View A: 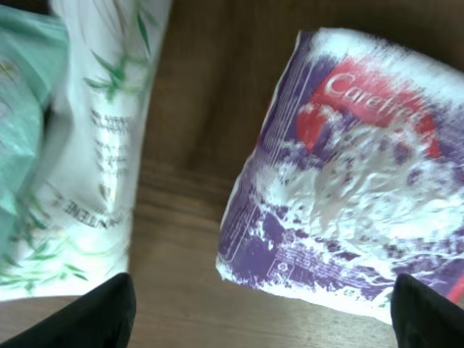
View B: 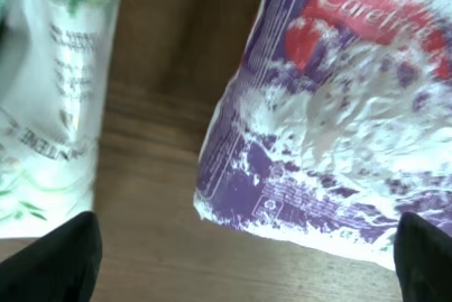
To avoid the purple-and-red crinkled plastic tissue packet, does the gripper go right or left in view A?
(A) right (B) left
(B) left
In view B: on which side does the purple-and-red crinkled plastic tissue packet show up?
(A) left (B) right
(B) right
